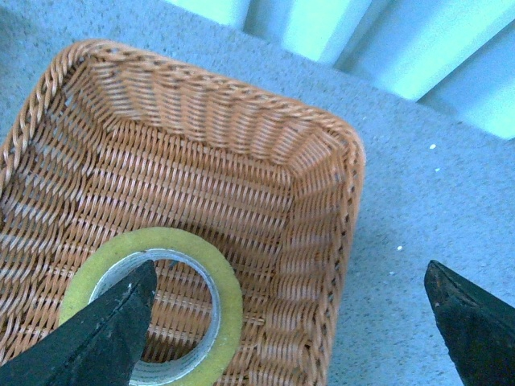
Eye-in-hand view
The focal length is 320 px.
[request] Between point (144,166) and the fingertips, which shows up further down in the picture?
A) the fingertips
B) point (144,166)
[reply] A
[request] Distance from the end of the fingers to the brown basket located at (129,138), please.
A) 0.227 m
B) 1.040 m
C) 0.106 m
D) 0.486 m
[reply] A
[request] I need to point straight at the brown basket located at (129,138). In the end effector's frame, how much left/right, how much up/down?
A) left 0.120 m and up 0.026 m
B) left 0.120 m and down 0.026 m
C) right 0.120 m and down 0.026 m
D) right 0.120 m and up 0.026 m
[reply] B
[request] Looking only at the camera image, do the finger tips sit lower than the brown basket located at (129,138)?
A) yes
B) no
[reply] A
